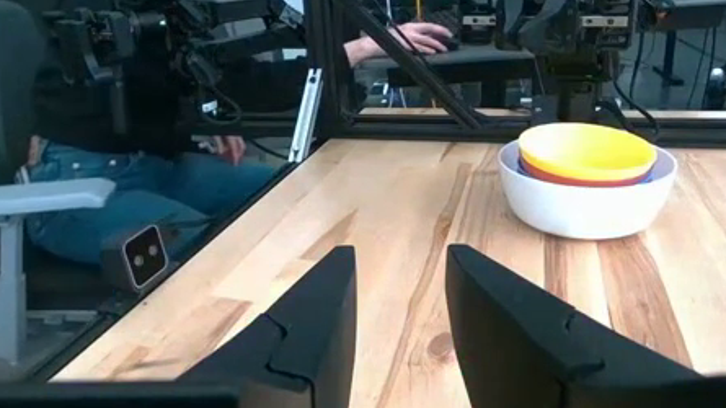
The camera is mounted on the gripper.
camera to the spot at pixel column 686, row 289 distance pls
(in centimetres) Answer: Close to 39.0 centimetres.
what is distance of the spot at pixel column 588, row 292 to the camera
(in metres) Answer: Its depth is about 0.396 metres.
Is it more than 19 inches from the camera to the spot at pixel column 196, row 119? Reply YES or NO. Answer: YES.
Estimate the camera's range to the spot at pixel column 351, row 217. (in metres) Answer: Somewhere near 0.552 metres.
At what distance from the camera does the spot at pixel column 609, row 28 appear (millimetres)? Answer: Somewhere near 522 millimetres.
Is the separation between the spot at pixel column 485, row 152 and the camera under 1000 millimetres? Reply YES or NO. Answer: YES.
